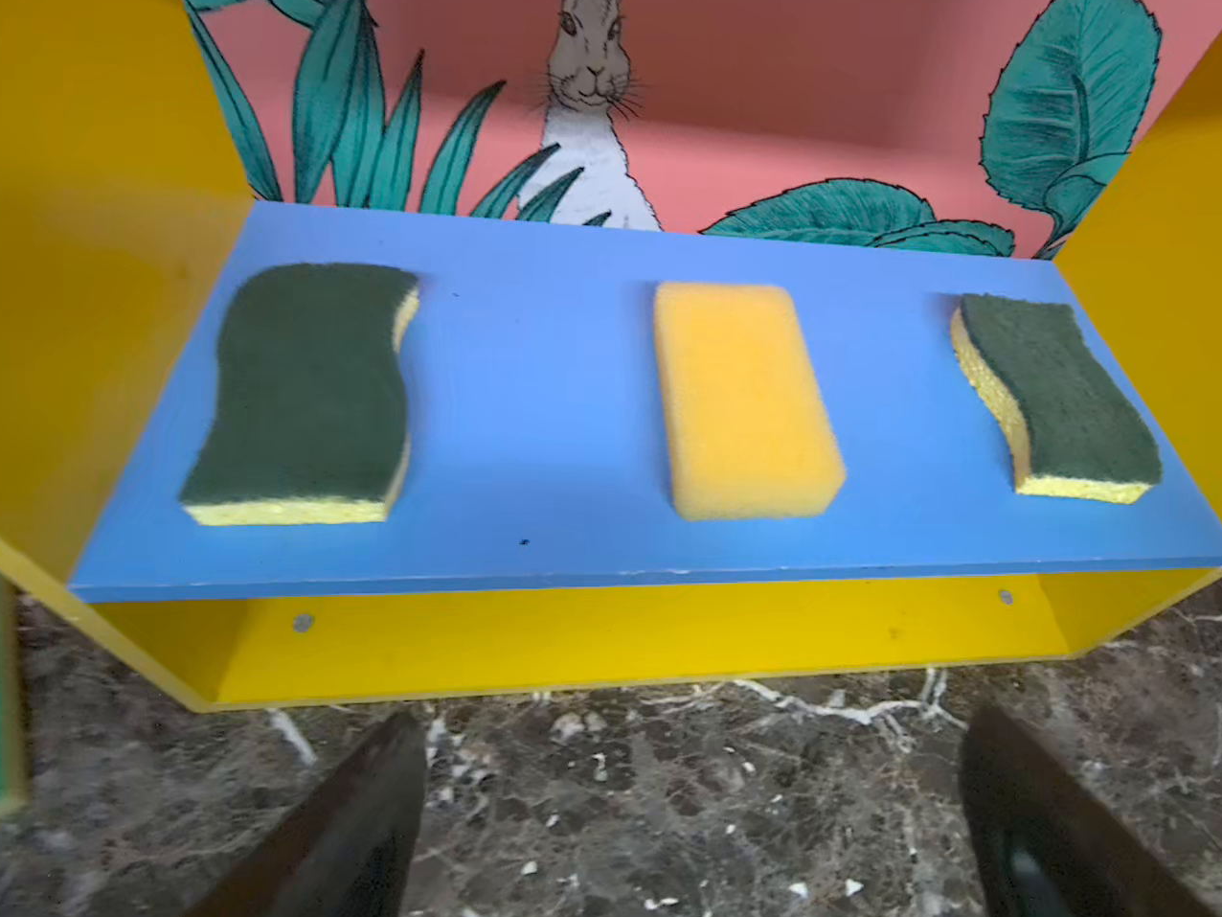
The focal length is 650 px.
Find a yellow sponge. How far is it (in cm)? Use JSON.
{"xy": [743, 401], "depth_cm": 28.6}
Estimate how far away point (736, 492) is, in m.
0.265
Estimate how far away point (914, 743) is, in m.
0.374
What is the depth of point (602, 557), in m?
0.259
